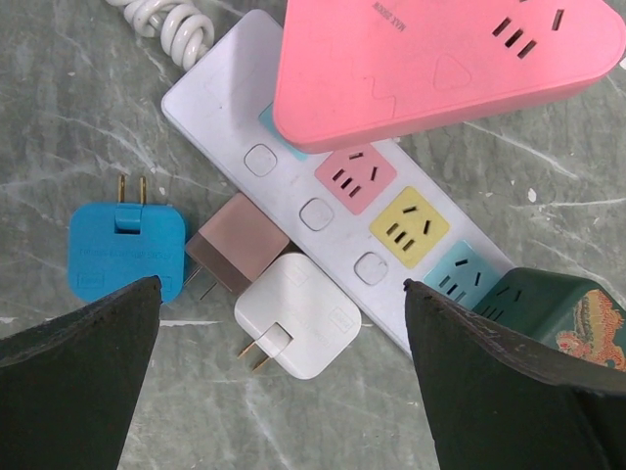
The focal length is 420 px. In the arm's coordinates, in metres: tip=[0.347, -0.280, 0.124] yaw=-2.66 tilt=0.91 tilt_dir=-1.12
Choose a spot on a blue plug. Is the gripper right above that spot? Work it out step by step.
Blue plug: pixel (127, 235)
Going straight down, the gripper lands at: (281, 272)
Error right in the picture ≈ -0.086 m
Error up in the picture ≈ 0.020 m
Picture right, in the arm's axes = (cos(yaw), sin(yaw)) = (cos(-2.66), sin(-2.66)) = (-0.886, -0.463)
Picture up, in the arm's axes = (-sin(yaw), cos(yaw)) = (0.463, -0.886)
Move = error right × picture right + error up × picture up = -0.086 × (-0.886, -0.463) + 0.020 × (0.463, -0.886) = (0.085, 0.022) m
New position = tip + move = (0.347, -0.280) + (0.085, 0.022) = (0.432, -0.258) m
Length of the move = √(0.085² + 0.022²) = 0.088 m
Lined up (within 0.02 m)? 0.088 ≥ 0.02, so no
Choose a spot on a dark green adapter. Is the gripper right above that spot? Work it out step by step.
Dark green adapter: pixel (554, 307)
Going straight down, the gripper lands at: (281, 272)
Error right in the picture ≈ 0.117 m
Error up in the picture ≈ -0.011 m
Picture right, in the arm's axes = (cos(yaw), sin(yaw)) = (cos(-2.66), sin(-2.66)) = (-0.886, -0.463)
Picture up, in the arm's axes = (-sin(yaw), cos(yaw)) = (0.463, -0.886)
Move = error right × picture right + error up × picture up = 0.117 × (-0.886, -0.463) + (-0.011) × (0.463, -0.886) = (-0.109, -0.044) m
New position = tip + move = (0.347, -0.280) + (-0.109, -0.044) = (0.238, -0.324) m
Length of the move = √((-0.109)² + (-0.044)²) = 0.118 m
Lined up (within 0.02 m)? 0.118 ≥ 0.02, so no
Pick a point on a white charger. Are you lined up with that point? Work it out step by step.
White charger: pixel (300, 318)
Going straight down, the gripper lands at: (281, 272)
Error right in the picture ≈ 0.011 m
Error up in the picture ≈ -0.026 m
Picture right, in the arm's axes = (cos(yaw), sin(yaw)) = (cos(-2.66), sin(-2.66)) = (-0.886, -0.463)
Picture up, in the arm's axes = (-sin(yaw), cos(yaw)) = (0.463, -0.886)
Move = error right × picture right + error up × picture up = 0.011 × (-0.886, -0.463) + (-0.026) × (0.463, -0.886) = (-0.022, 0.018) m
New position = tip + move = (0.347, -0.280) + (-0.022, 0.018) = (0.325, -0.262) m
Length of the move = √((-0.022)² + 0.018²) = 0.028 m
Lined up (within 0.02 m)? 0.028 ≥ 0.02, so no
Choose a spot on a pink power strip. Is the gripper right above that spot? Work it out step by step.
Pink power strip: pixel (398, 68)
Going straight down, the gripper lands at: (281, 272)
Error right in the picture ≈ 0.045 m
Error up in the picture ≈ 0.086 m
Picture right, in the arm's axes = (cos(yaw), sin(yaw)) = (cos(-2.66), sin(-2.66)) = (-0.886, -0.463)
Picture up, in the arm's axes = (-sin(yaw), cos(yaw)) = (0.463, -0.886)
Move = error right × picture right + error up × picture up = 0.045 × (-0.886, -0.463) + 0.086 × (0.463, -0.886) = (0.000, -0.097) m
New position = tip + move = (0.347, -0.280) + (0.000, -0.097) = (0.347, -0.377) m
Length of the move = √(0.000² + (-0.097)²) = 0.097 m
Lined up (within 0.02 m)? 0.097 ≥ 0.02, so no
